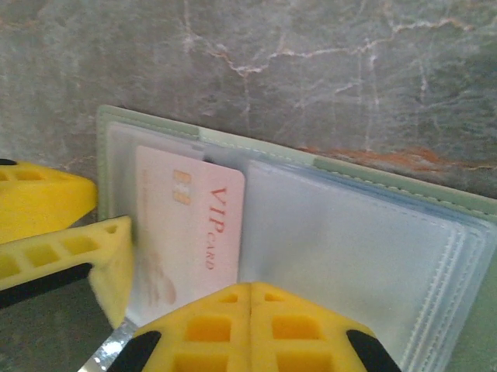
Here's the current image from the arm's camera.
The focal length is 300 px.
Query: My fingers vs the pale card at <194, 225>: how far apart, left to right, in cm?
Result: left: 2.0 cm
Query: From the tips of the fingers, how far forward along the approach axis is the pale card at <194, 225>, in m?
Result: 0.021 m
